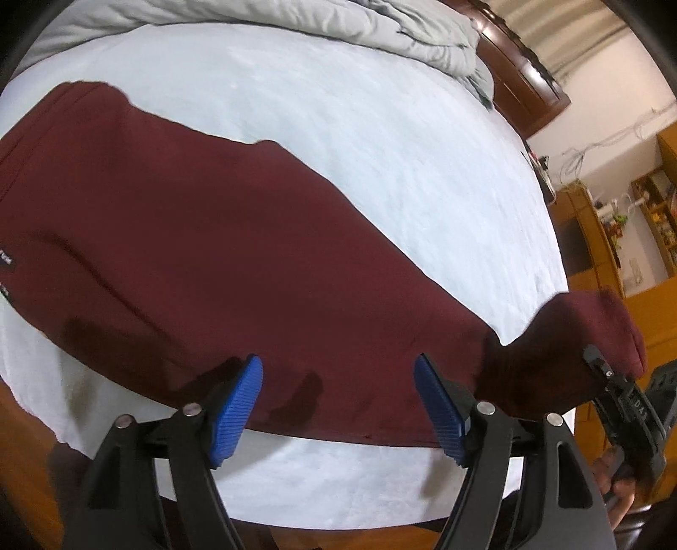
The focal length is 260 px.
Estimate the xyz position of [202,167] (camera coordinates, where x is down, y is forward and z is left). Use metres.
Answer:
(-0.097, 0.176, 0.111)

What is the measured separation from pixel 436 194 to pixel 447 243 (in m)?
0.09

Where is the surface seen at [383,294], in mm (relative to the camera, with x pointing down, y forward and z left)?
(6, 230, -40)

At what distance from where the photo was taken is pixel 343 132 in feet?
1.02

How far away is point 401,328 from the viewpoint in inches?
9.08

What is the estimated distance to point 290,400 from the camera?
16.9 centimetres

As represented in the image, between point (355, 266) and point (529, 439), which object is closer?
point (529, 439)

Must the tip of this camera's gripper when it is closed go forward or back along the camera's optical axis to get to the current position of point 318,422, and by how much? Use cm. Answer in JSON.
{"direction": "forward", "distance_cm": 4.5}

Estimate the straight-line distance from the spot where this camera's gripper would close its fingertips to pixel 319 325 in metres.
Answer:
0.07

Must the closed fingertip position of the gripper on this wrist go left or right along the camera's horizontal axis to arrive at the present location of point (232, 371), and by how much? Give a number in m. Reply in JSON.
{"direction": "left", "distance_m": 0.069}

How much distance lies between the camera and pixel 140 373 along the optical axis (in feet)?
0.41

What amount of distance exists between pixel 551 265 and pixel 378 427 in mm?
827

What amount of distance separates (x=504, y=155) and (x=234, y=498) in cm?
120.7

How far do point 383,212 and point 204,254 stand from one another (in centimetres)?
20.4

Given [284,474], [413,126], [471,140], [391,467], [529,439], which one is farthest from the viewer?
[471,140]

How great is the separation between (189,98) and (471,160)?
0.62m

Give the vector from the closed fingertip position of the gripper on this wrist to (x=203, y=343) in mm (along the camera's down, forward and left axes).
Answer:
(1, 19, 86)

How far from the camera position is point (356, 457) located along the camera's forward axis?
186mm

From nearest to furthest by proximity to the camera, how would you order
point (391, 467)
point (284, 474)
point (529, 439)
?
point (529, 439)
point (284, 474)
point (391, 467)

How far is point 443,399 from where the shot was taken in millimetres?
84

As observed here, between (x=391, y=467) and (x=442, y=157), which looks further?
(x=442, y=157)

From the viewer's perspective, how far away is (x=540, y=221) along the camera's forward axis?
2.454 feet

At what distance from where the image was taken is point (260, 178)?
0.20m

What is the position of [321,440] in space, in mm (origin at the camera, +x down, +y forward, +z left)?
(119, 178, 13)

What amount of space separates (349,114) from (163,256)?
338 mm

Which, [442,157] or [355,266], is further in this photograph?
[442,157]

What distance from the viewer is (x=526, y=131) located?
127.3 cm
